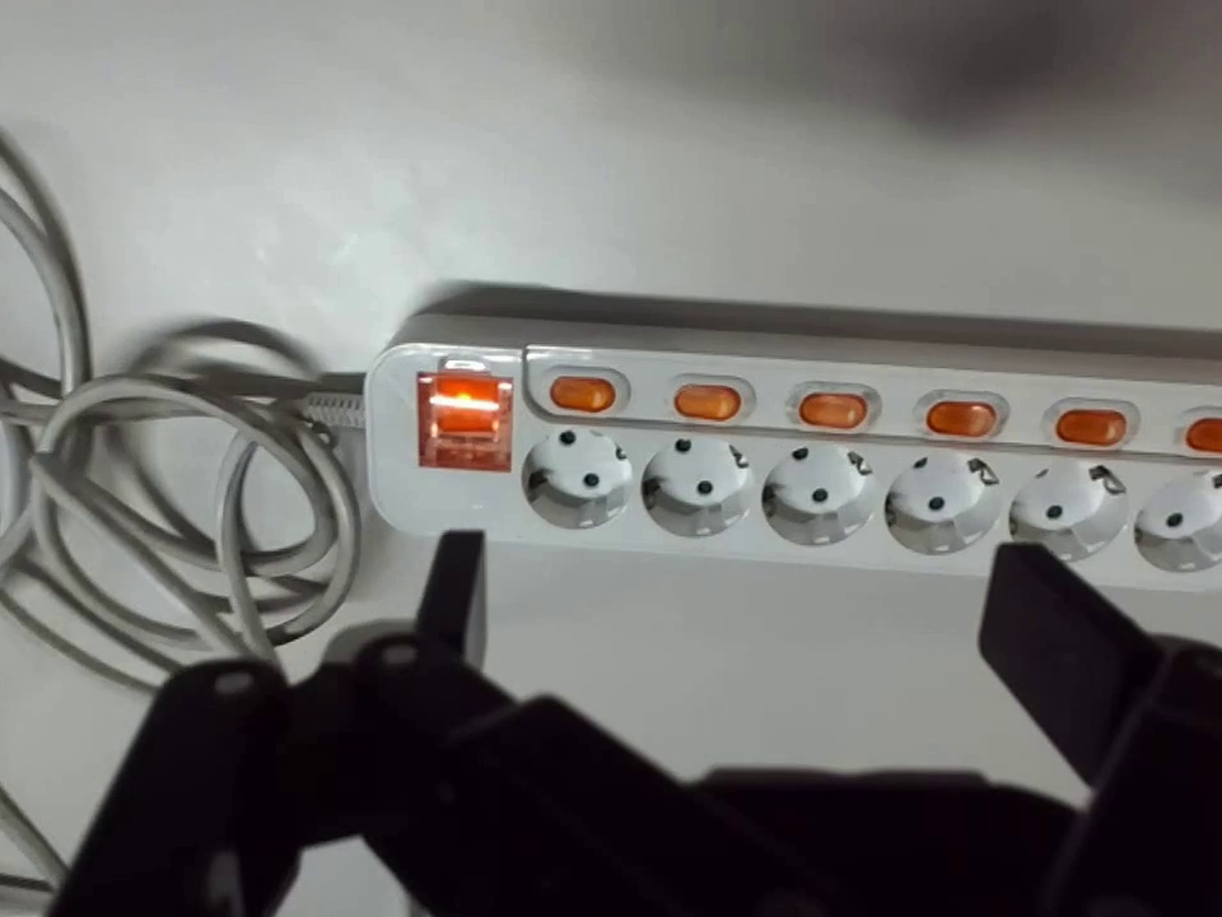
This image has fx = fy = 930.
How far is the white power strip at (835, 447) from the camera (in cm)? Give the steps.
Actual size ≈ 8.1 cm
Opposite edges: (829, 565), (842, 340)
Size in the image = √((842 - 829)² + (565 - 340)²) = 225 px
Depth = focal length × actual size / size in the image = 930 × 8.1 / 225 = 33.5 cm
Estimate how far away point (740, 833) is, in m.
0.077
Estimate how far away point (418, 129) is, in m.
0.319
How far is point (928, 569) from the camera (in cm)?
33.5
